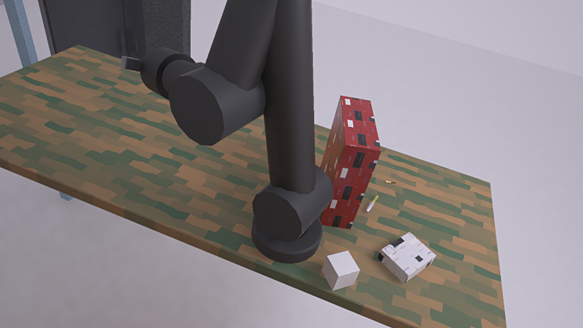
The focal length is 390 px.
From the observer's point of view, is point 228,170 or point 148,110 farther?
point 148,110

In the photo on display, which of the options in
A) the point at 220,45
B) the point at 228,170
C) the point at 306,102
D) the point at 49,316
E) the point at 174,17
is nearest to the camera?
the point at 220,45

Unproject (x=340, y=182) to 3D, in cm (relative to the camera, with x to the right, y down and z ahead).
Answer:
(9.1, 3.4, 71.3)

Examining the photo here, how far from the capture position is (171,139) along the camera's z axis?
920 mm

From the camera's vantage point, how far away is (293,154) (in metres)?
0.596

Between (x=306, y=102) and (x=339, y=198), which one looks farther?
(x=339, y=198)

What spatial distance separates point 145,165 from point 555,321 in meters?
1.919

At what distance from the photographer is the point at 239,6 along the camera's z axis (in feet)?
1.581

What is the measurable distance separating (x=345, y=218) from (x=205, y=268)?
1.071 metres

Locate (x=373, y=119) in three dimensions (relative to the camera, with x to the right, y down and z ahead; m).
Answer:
(0.157, -0.086, 0.740)

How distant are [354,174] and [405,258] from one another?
0.189 metres

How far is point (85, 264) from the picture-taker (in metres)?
1.585

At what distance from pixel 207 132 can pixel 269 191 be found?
0.156 metres

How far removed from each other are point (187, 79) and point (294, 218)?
272 millimetres

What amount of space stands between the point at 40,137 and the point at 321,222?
644 mm

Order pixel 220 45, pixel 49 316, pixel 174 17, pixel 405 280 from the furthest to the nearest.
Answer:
pixel 174 17, pixel 49 316, pixel 405 280, pixel 220 45

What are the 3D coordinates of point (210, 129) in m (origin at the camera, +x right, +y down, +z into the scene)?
(-0.110, -0.047, 0.524)

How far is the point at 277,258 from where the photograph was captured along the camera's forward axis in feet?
2.259

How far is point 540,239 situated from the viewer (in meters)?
2.171

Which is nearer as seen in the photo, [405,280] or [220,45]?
[220,45]

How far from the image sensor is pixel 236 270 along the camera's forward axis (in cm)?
168.3

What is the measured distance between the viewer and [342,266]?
2.174ft

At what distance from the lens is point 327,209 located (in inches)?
29.89
